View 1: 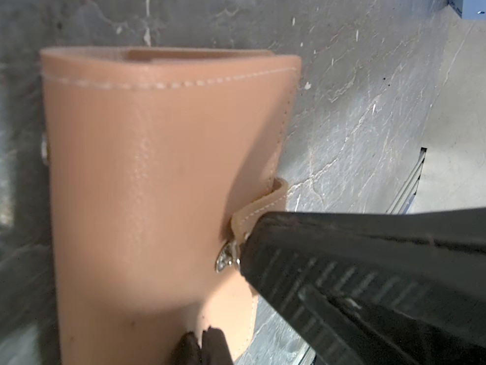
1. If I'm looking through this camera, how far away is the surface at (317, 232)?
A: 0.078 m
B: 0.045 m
A: 0.078 m
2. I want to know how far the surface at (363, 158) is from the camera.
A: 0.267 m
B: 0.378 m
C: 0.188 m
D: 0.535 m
A: 0.267 m
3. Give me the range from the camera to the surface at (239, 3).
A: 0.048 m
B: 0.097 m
B: 0.097 m
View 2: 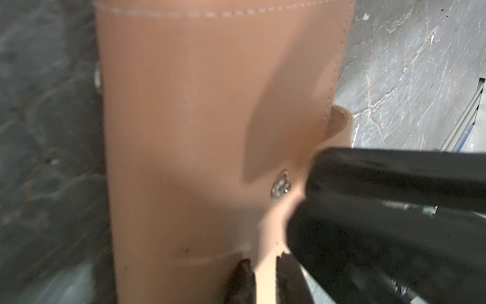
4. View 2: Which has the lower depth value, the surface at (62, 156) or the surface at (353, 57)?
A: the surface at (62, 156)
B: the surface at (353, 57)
A: the surface at (62, 156)
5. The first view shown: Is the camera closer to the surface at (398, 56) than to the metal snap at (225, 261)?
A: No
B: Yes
A: No
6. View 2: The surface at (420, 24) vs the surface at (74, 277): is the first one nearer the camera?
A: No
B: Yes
A: No
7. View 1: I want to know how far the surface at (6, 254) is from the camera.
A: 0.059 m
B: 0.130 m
A: 0.059 m
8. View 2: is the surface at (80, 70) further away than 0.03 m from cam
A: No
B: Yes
B: Yes
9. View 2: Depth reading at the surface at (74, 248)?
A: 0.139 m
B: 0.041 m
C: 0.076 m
C: 0.076 m
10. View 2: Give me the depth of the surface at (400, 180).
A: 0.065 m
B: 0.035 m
A: 0.065 m
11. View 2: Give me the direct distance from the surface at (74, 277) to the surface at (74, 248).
0.007 m
